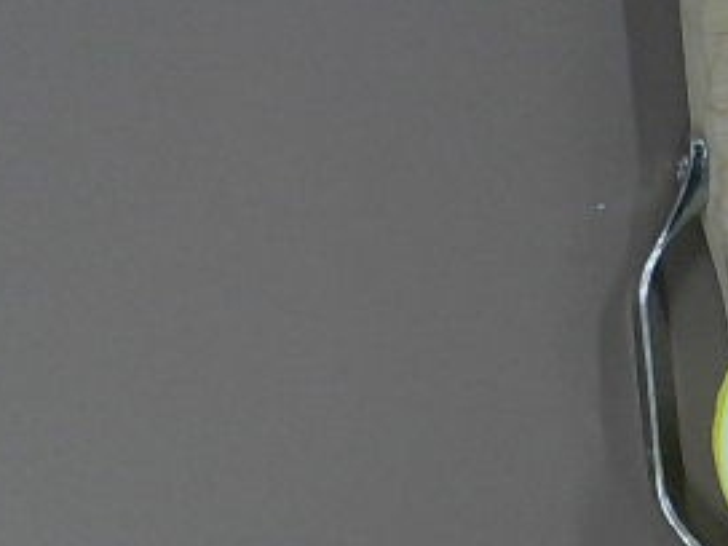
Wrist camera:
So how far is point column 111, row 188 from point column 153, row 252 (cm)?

About 1.8 centimetres.

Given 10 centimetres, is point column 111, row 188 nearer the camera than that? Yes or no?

No.

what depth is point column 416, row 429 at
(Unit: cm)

About 29.1 centimetres.

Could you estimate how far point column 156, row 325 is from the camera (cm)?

About 29.2 centimetres.

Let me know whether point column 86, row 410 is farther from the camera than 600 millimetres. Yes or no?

No.

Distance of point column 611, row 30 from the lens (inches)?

About 11.8 inches.

